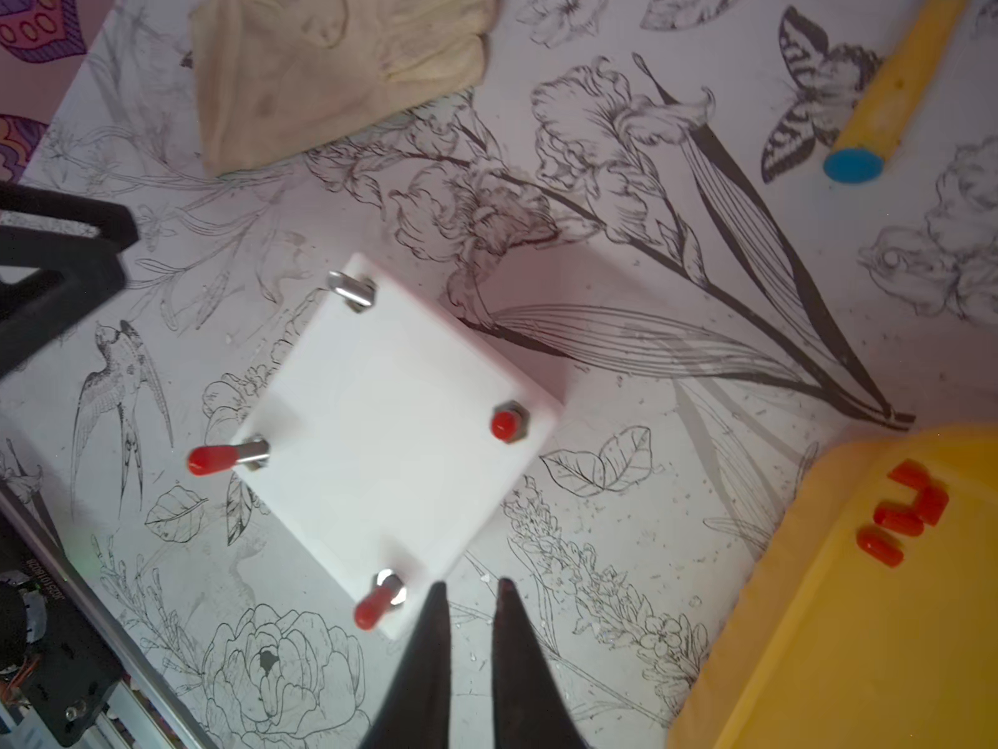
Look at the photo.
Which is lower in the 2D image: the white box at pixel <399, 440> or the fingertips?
the fingertips

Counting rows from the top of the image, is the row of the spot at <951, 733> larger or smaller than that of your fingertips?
larger

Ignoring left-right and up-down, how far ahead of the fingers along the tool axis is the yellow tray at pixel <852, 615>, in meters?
about 0.082 meters

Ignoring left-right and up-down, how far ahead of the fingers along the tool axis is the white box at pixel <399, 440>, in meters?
about 0.076 meters

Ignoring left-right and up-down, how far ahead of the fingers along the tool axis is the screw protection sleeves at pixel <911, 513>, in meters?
about 0.100 meters

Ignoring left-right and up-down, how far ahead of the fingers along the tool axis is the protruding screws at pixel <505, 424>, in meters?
about 0.055 meters

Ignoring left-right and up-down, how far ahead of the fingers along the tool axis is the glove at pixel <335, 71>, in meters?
about 0.299 meters

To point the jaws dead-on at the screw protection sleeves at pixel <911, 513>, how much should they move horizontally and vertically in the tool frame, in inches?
right 8.8 inches, down 2.8 inches

